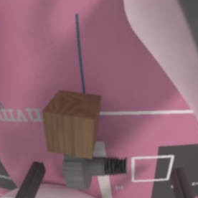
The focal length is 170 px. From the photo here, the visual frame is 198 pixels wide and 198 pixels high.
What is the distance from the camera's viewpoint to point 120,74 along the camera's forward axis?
0.113 meters

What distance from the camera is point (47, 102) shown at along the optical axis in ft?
0.428

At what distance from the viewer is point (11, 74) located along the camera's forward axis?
12.4cm

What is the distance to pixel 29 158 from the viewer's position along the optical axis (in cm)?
16.5

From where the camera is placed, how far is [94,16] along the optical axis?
9.9 centimetres

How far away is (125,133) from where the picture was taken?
0.439 ft

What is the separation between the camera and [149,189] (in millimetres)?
163

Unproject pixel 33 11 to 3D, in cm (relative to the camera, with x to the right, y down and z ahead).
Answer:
(-4.6, -5.9, 10.1)

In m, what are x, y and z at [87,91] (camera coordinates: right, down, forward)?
(-0.008, -0.005, 0.122)

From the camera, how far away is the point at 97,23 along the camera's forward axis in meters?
0.101

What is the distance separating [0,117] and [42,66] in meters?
0.072

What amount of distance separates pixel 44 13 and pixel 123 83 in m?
0.072

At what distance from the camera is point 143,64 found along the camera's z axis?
108mm

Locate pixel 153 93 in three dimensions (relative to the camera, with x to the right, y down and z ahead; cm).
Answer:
(3.8, -0.4, 11.5)
